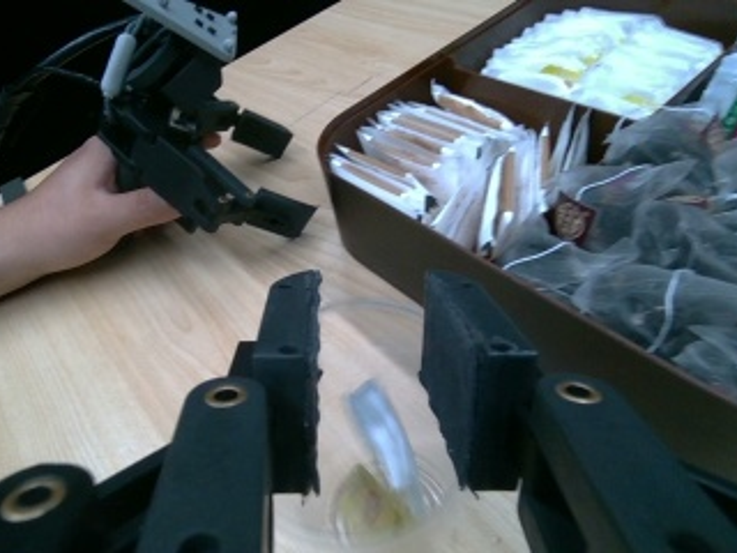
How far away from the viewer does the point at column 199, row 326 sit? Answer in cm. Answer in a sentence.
The point at column 199, row 326 sits 28.1 centimetres from the camera.

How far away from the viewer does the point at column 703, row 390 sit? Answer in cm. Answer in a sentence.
The point at column 703, row 390 sits 15.3 centimetres from the camera.

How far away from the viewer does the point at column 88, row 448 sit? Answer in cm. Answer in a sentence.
The point at column 88, row 448 sits 23.9 centimetres from the camera.

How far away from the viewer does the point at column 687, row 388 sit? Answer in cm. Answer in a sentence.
The point at column 687, row 388 sits 15.8 centimetres from the camera.

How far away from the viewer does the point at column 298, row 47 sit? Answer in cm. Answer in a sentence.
The point at column 298, row 47 sits 50.3 centimetres from the camera.

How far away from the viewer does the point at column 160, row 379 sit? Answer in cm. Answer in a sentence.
The point at column 160, row 379 sits 26.1 centimetres from the camera.

